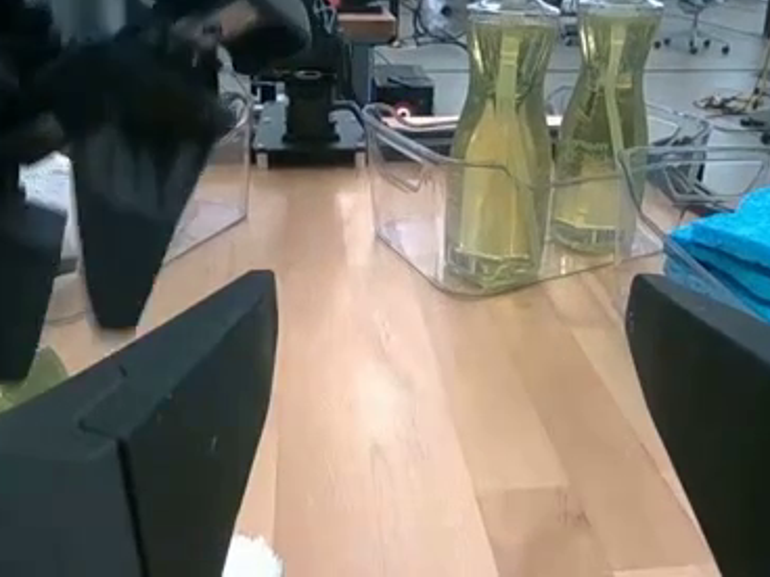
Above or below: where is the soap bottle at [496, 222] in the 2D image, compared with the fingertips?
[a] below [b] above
b

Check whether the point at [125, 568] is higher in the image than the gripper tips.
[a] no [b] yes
a

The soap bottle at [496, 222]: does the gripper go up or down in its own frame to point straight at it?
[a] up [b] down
b

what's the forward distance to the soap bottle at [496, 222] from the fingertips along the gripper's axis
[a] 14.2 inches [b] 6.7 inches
a

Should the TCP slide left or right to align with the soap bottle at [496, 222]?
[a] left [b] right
b

